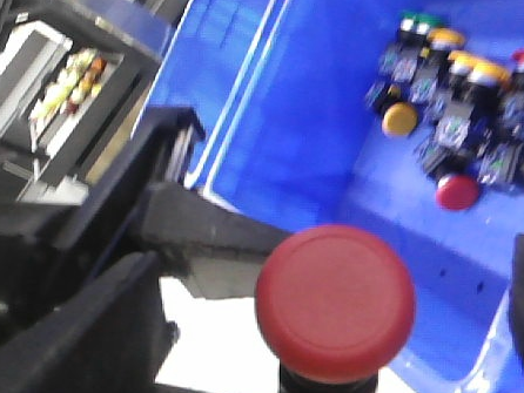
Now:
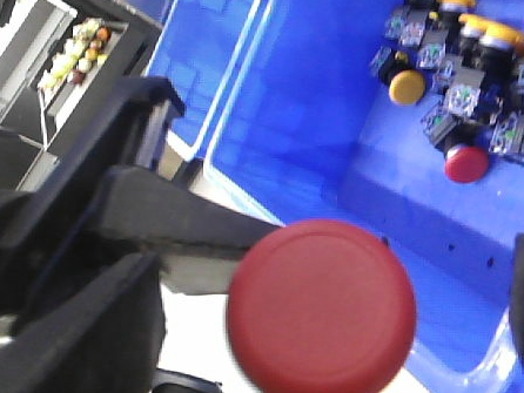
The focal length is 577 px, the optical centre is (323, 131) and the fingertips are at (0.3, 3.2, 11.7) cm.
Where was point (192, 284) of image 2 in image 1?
[214, 286]
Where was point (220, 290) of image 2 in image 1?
[239, 293]
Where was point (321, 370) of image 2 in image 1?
[336, 345]
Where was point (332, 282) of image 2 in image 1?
[345, 275]
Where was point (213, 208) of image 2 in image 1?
[237, 218]
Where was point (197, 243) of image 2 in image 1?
[224, 247]
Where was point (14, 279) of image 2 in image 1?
[69, 275]
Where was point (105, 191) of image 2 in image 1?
[144, 202]
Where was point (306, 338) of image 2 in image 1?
[323, 320]
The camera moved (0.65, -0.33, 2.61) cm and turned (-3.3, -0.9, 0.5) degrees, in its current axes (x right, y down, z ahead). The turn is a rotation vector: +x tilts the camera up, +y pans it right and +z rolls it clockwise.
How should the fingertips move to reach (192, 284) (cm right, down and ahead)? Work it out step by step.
Match in image 1: (214, 286)
Lens distortion: small
Without the rotation = (214, 286) rotated by (3.3, 0.9, -0.5) degrees = (226, 251)
Parallax in x = 226 - 192 = 34 px
Pixels from centre = 226 - 323 = -97 px
Depth = (focal length * move right - pixels from centre * move ahead) / parallax = (577 * 0.65 - (-97) * 2.61) / 34 = (375.05 - (-253.17)) / 34 = 628.22 / 34 = 18.5 cm
Right of the camera = (x - centre x) * depth / focal length = (192 - 323) * 18.5 / 577 = -4.2 cm
Down from the camera = (y - centre y) * depth / focal length = (284 - 131) * 18.5 / 577 = 4.9 cm
Offset = (right, down, depth) - fingertips = (-4.2, 4.9, 18.5) - (0.3, 3.2, 11.7) = (-4.5, 1.7, 6.8) cm
Would the fingertips close on that exact spot? no
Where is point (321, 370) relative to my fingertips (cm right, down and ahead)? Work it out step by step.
Match in image 1: (336, 345)
Lens distortion: small
Without the rotation = (336, 345) rotated by (3.3, 0.9, -0.5) degrees = (346, 308)
Parallax in y = 308 - 370 = -62 px
Pixels from centre = 308 - 131 = 177 px
Depth = (focal length * move down - pixels from centre * move ahead) / parallax = (577 * (-0.33) - 177 * 2.61) / (-62) = (-190.41 - 461.97) / (-62) = -652.38 / (-62) = 10.5 cm
Right of the camera = (x - centre x) * depth / focal length = (321 - 323) * 10.5 / 577 = 0.0 cm
Down from the camera = (y - centre y) * depth / focal length = (370 - 131) * 10.5 / 577 = 4.3 cm
Offset = (right, down, depth) - fingertips = (0.0, 4.3, 10.5) - (0.3, 3.2, 11.7) = (-0.3, 1.1, -1.2) cm
Would the fingertips close on that exact spot? yes
